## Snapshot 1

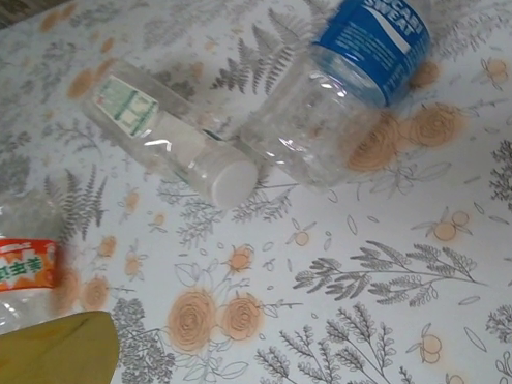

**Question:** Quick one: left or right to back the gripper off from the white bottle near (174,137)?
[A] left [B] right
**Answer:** B

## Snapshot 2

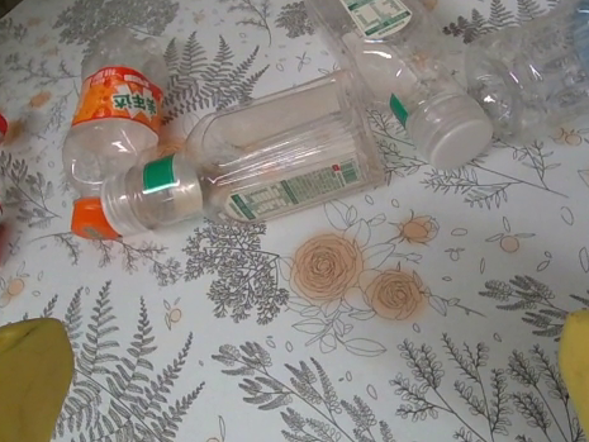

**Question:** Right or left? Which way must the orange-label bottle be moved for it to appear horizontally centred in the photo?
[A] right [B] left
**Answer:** A

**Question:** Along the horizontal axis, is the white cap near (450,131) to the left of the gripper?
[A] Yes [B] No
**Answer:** B

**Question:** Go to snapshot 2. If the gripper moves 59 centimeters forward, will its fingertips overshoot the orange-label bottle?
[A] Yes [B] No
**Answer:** A

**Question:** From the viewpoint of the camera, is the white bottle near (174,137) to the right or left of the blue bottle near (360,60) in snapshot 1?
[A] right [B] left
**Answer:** B

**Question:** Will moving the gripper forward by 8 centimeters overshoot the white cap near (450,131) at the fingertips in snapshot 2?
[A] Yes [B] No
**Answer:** B

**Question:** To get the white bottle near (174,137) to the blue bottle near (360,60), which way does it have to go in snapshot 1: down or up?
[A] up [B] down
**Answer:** A

